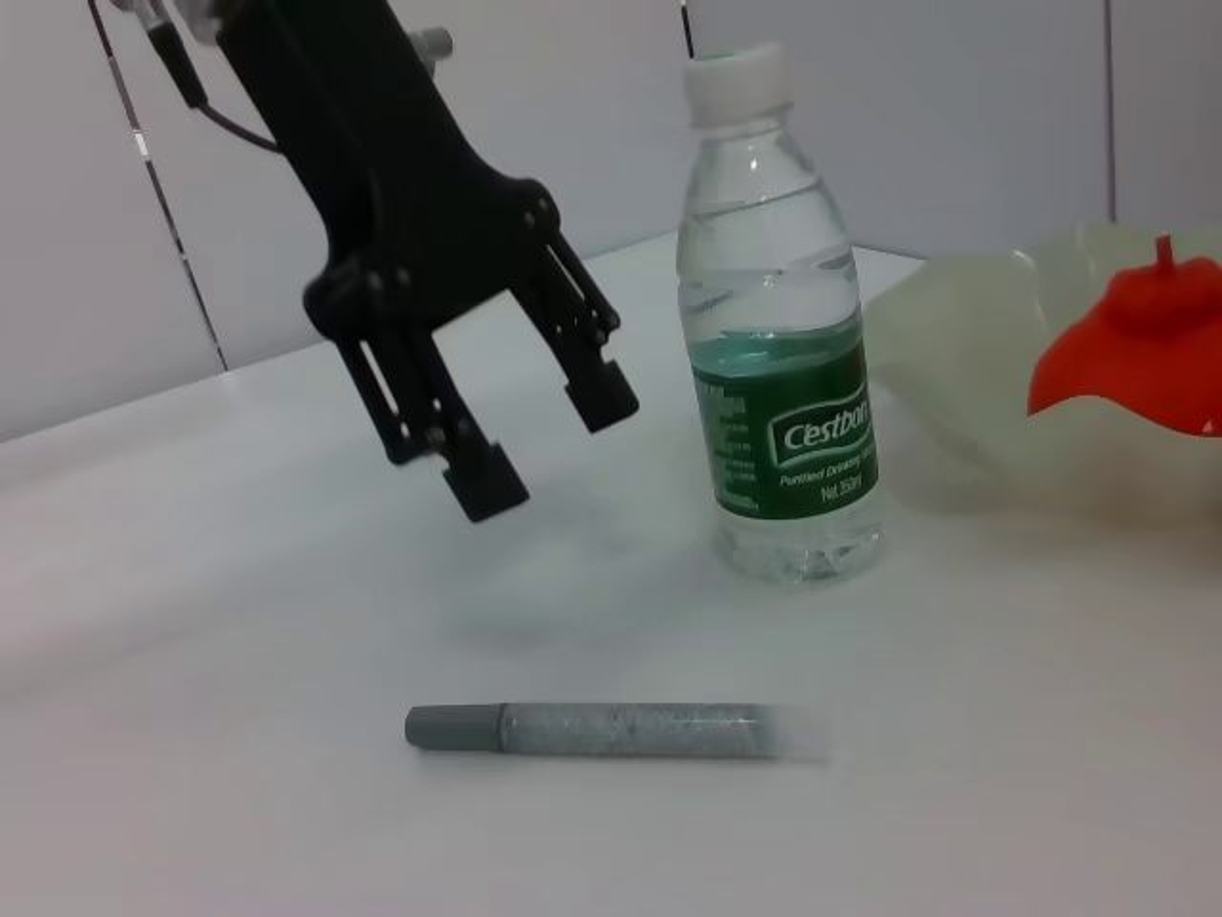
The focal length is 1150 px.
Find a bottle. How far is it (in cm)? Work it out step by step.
Location: (770, 297)
Opposite edges: (742, 53), (800, 581)
Span in the image = √((800 - 742)² + (581 - 53)²) = 531 px
Physical span ≈ 18.0 cm
Distance from the camera = focal length × physical span / span in the image = 1150 × 18.0 / 531 = 39.0 cm
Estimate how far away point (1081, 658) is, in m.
0.352
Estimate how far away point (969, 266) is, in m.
0.528
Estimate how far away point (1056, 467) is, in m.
0.403
